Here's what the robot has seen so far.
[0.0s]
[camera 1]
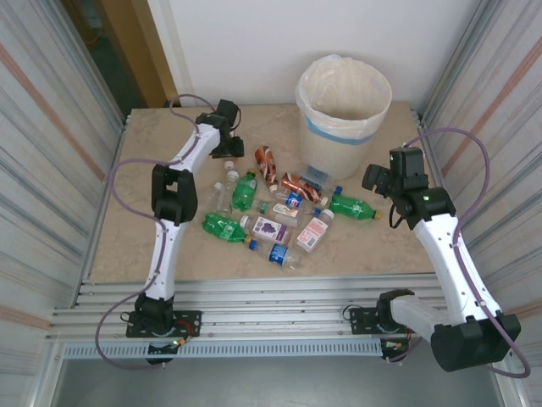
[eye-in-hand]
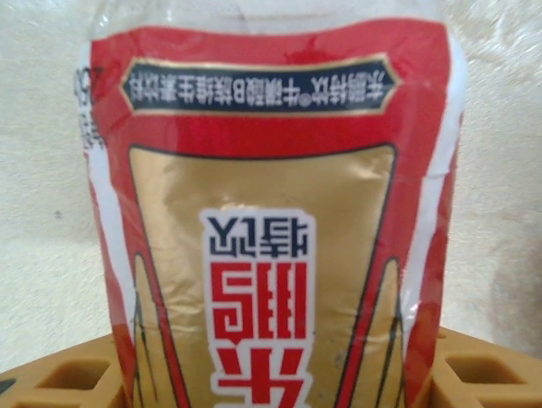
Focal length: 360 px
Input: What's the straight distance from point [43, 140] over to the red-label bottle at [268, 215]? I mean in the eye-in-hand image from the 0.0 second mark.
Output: Point [43, 140] and the red-label bottle at [268, 215] sit about 10.4 cm from each other.
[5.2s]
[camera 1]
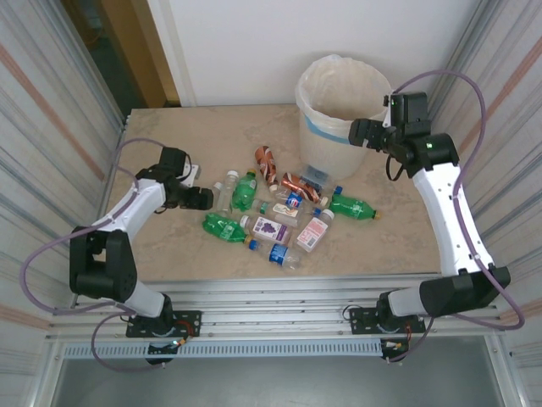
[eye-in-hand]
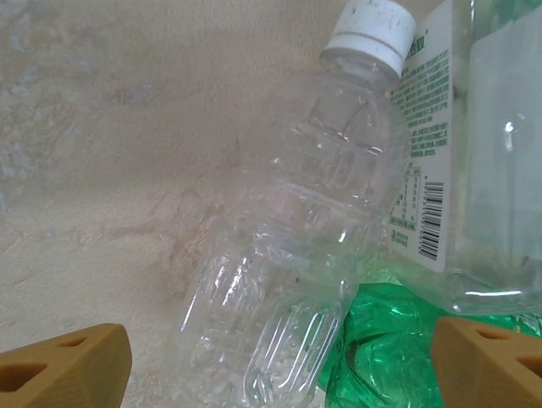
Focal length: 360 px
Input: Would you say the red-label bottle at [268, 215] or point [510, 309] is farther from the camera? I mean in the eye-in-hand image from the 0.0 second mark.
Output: Of the red-label bottle at [268, 215] and point [510, 309], the camera is farther from point [510, 309].
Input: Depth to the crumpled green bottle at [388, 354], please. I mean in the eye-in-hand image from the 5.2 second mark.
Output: From where the picture was taken, the crumpled green bottle at [388, 354] is about 13.4 cm away.
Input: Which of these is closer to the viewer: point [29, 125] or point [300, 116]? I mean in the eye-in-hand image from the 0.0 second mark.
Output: Comparing point [29, 125] with point [300, 116], the nearer to the camera is point [300, 116].
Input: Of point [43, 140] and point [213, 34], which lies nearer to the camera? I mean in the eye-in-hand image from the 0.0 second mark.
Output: Of point [43, 140] and point [213, 34], the lower depth value goes to point [213, 34].
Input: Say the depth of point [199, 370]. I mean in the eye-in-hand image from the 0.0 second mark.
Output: Point [199, 370] appears at a camera distance of 5.4 cm.
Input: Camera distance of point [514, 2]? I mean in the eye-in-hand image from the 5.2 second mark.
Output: The camera is separated from point [514, 2] by 12.1 cm.
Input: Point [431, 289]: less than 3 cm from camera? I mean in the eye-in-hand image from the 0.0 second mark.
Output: no
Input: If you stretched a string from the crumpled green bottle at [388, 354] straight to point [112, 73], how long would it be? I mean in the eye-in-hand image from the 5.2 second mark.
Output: A straight line from the crumpled green bottle at [388, 354] to point [112, 73] would be 16.7 cm long.
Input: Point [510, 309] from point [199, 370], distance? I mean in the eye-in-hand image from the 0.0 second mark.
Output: The actual distance between point [510, 309] and point [199, 370] is close to 12.4 cm.
